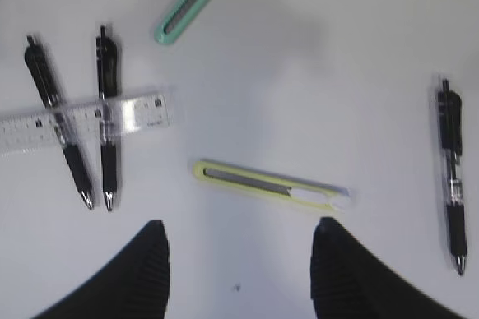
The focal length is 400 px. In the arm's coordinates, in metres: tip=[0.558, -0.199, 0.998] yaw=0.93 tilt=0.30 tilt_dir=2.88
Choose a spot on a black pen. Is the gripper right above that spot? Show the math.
Black pen: at (448, 99)
Spot straight below the gripper: (260, 138)
Offset right in the image ~ 0.139 m
Offset up in the image ~ 0.031 m
Image right, in the arm's axes = (cos(yaw), sin(yaw)) = (cos(0.93), sin(0.93)) = (0.598, 0.802)
Image up, in the arm's axes = (-sin(yaw), cos(yaw)) = (-0.802, 0.598)
Move = offset right * image right + offset up * image up = 0.139 * (0.598, 0.802) + 0.031 * (-0.802, 0.598) = (0.058, 0.130) m
New position = tip + move = (0.558, -0.199) + (0.058, 0.130) = (0.616, -0.069) m
Length of the move = sqrt(0.058**2 + 0.130**2) = 0.142 m
Lined up (within 0.02 m)? 0.142 >= 0.02, so no
